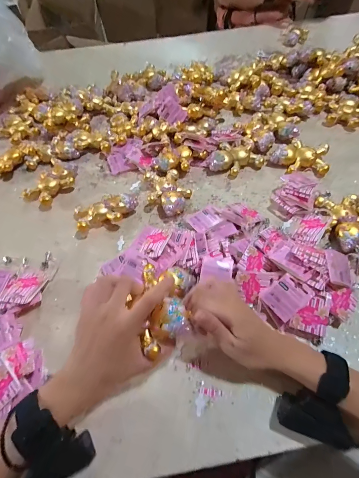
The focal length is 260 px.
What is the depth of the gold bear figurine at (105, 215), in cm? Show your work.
Opposite edges: (75, 220), (138, 203)
Physical size ≈ 11.7 cm
Apparent size = √((138 - 75)² + (220 - 203)²) = 65 px
Depth = focal length · physical size / apparent size = 260 · 11.7 / 65 = 46.8 cm
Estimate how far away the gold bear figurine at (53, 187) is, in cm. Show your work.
Opposite edges: (33, 201), (71, 163)
Physical size ≈ 10.6 cm
Apparent size = √((71 - 33)² + (201 - 163)²) = 54 px
Depth = focal length · physical size / apparent size = 260 · 10.6 / 54 = 51.0 cm
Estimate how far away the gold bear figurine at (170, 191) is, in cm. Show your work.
Opposite edges: (147, 194), (192, 194)
Physical size ≈ 8.4 cm
Apparent size = 192 - 147 = 45 px
Depth = focal length · physical size / apparent size = 260 · 8.4 / 45 = 48.5 cm
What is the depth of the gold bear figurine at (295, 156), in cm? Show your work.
Opposite edges: (268, 159), (329, 167)
Physical size ≈ 12.6 cm
Apparent size = √((329 - 268)² + (167 - 159)²) = 62 px
Depth = focal length · physical size / apparent size = 260 · 12.6 / 62 = 52.8 cm
